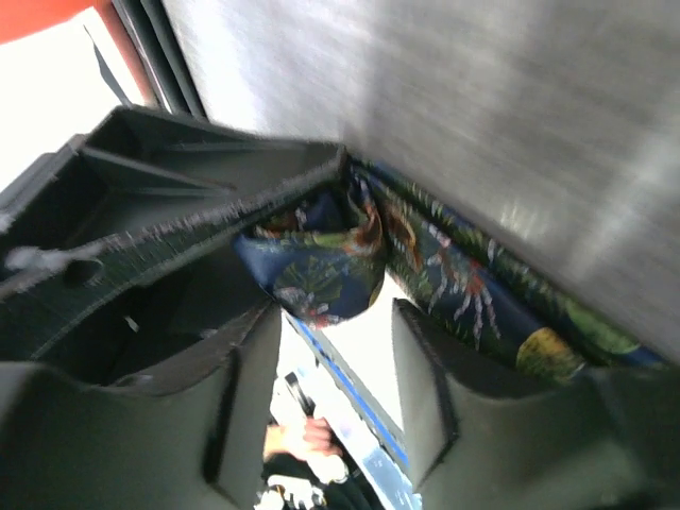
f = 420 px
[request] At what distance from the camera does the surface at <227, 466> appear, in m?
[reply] roughly 0.078 metres
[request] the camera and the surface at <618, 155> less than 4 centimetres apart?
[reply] no
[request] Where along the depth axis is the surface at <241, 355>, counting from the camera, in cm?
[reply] roughly 8.9 centimetres
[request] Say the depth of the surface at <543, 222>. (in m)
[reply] roughly 0.086 metres
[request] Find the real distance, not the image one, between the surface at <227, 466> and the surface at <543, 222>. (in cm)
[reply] roughly 7.9 centimetres
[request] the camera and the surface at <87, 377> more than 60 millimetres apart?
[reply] yes
